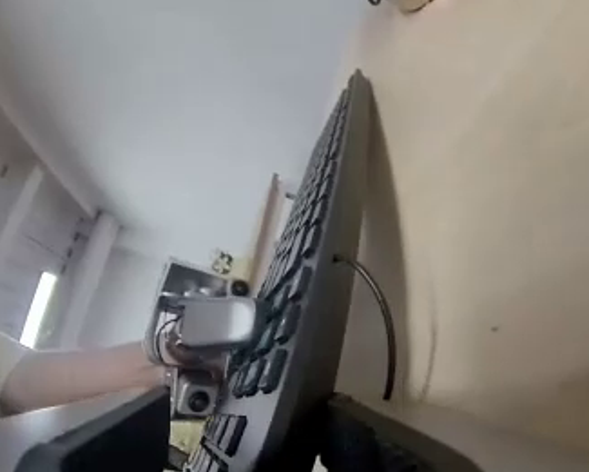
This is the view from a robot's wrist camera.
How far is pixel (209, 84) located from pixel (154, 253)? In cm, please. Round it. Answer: 267 cm
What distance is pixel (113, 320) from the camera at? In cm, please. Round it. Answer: 282 cm
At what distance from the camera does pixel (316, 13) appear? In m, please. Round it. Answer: 0.83 m
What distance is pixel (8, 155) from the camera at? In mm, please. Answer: 1457 mm
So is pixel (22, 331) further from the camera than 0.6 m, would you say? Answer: Yep
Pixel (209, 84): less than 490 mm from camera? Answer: Nope
